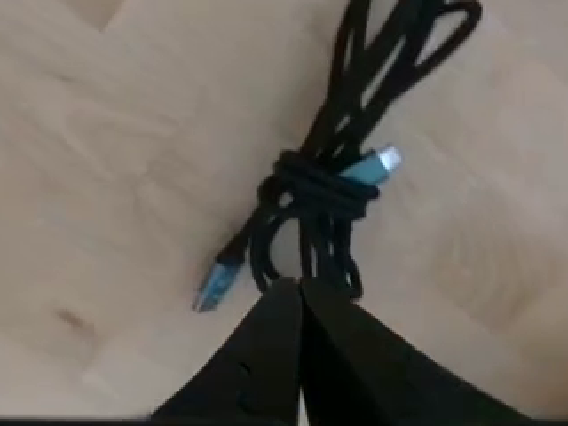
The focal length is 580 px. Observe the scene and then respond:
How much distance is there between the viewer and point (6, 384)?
0.848 ft

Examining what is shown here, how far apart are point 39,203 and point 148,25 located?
3.31 inches

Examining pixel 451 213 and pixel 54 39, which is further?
pixel 451 213

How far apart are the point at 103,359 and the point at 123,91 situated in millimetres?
124

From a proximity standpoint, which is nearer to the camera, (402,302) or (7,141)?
(7,141)

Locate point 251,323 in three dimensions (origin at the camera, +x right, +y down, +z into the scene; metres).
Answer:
(-0.005, 0.016, 0.083)

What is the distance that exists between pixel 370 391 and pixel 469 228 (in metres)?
0.192

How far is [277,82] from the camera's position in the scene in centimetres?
21.4

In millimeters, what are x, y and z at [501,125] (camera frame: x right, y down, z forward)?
(83, -34, 228)

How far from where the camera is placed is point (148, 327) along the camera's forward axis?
0.827 feet

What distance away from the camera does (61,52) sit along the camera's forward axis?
20.3cm

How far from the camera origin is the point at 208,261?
24.2cm

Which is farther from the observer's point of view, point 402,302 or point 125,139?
point 402,302

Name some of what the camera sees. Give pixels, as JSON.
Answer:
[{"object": "bundled black USB-C cable", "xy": [352, 146]}]

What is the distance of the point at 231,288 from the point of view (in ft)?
0.813

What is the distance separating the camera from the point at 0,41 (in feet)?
0.653

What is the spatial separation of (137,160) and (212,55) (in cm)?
5.0

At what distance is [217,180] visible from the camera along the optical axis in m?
0.227
